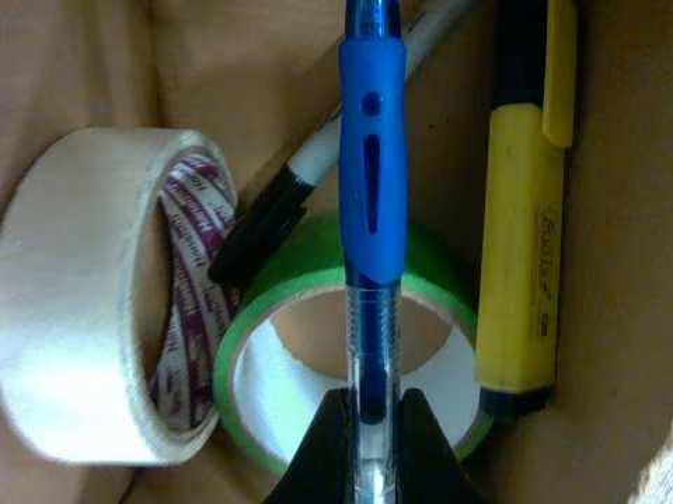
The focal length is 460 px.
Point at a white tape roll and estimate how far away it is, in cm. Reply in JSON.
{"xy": [73, 308], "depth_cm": 9.4}
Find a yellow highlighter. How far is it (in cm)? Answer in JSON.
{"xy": [522, 252], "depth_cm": 11.7}
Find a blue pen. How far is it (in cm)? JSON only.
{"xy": [370, 210], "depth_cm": 7.6}
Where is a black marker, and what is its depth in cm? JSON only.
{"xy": [269, 223], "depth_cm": 16.0}
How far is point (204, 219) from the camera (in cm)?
15.9
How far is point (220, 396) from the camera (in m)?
0.141
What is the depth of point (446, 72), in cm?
14.6
